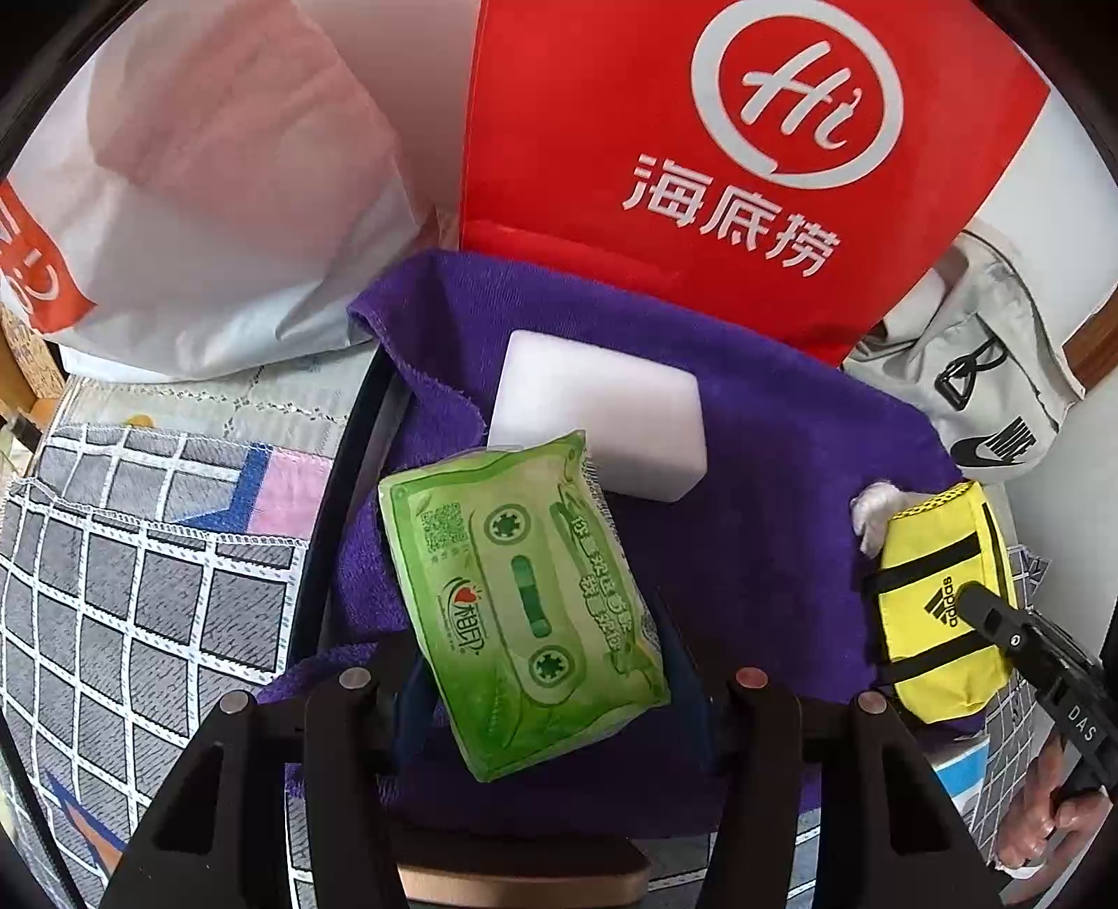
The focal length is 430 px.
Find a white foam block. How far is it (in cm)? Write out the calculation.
Location: (638, 412)
Opposite edges: (497, 392), (704, 444)
Size in pixels = √((704 − 497)² + (444 − 392)²) = 213 px
Physical size ≈ 7.9 cm
Distance from the camera = focal length × physical size ÷ size in pixels = 430 × 7.9 ÷ 213 = 15.9 cm
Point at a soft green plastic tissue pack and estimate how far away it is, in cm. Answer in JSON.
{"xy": [525, 607], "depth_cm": 8.6}
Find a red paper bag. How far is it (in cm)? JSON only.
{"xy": [766, 165], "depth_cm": 11.2}
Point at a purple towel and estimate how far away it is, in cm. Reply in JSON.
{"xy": [759, 560], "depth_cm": 17.5}
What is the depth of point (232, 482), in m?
0.142
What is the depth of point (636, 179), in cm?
13.1
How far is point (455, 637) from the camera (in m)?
0.083
